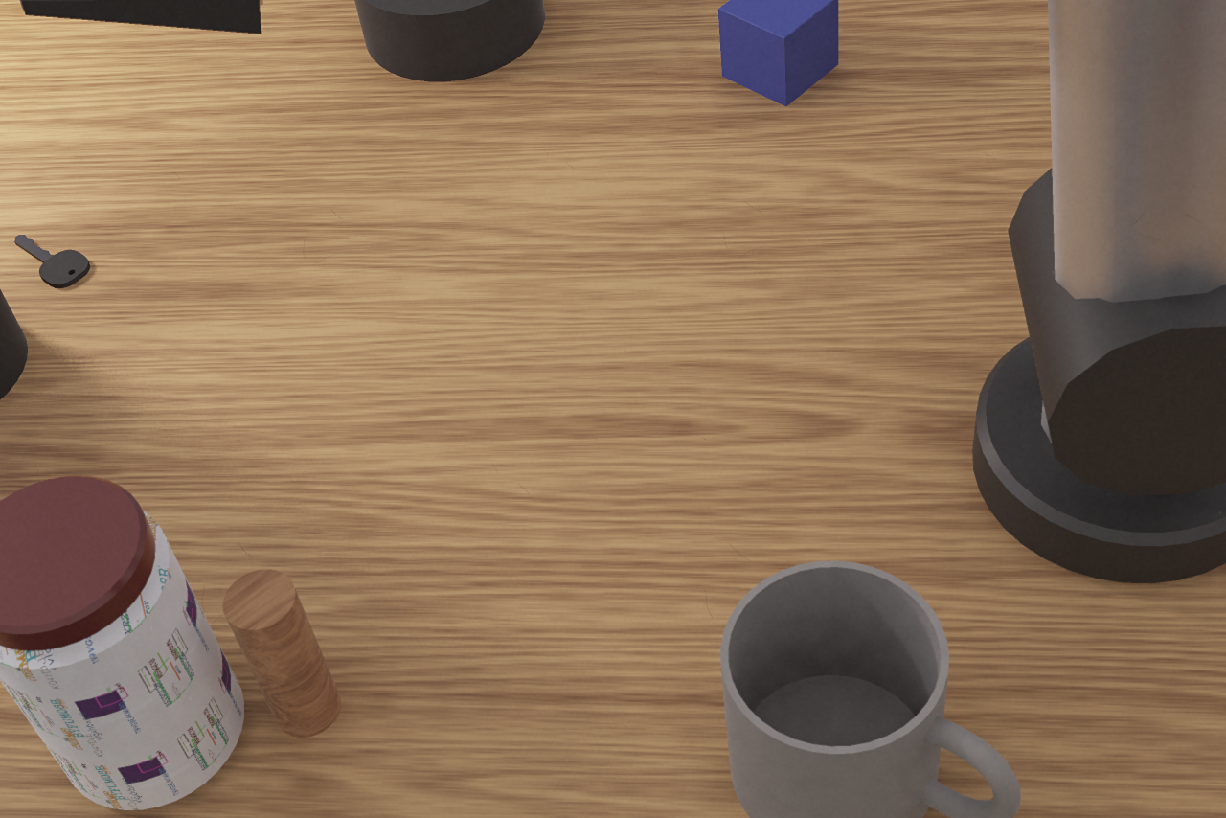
How far does the camera sit from the jar @ (110, 646)? Roughly is fine.
=> 61cm
What's the z-distance of the cylinder @ (283, 651) from the camera? Roughly is fine.
=> 66cm
More than 100cm between the camera and pixel (105, 527)? True or false?
=> false
What is the depth value of the block @ (779, 44)? Roughly is fine.
=> 93cm
What's the depth to the mug @ (846, 690)? Roughly is fine.
=> 70cm
Pixel (771, 650) is how far from the camera? Roughly is fine.
=> 67cm
please estimate depth for pixel (774, 584)
Roughly is fine.
=> 64cm
